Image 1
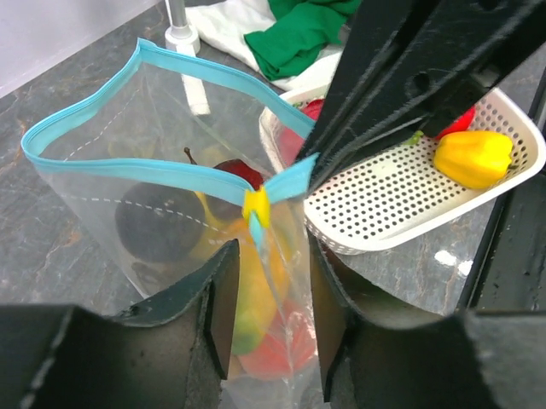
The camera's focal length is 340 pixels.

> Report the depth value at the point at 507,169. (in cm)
45.6 centimeters or so.
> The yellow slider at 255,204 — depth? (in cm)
12.6 centimeters or so.
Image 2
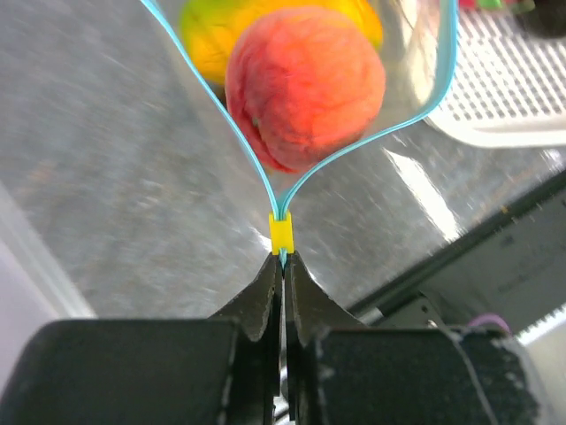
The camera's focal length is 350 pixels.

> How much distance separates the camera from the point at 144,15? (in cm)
37.8 centimeters from the camera.
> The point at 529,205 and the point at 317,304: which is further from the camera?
The point at 529,205 sits farther back.
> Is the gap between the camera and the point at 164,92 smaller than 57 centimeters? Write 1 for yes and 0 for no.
1
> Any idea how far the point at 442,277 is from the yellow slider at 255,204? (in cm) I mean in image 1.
It's about 38.2 centimeters.
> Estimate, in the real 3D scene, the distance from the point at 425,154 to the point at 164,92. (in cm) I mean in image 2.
Approximately 29.7 centimeters.
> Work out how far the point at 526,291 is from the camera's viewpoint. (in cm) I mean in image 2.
The depth is 38.8 centimeters.
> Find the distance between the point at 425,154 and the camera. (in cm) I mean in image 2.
Looks like 38.2 centimeters.
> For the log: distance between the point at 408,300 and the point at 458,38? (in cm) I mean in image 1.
Roughly 36.0 centimeters in a straight line.
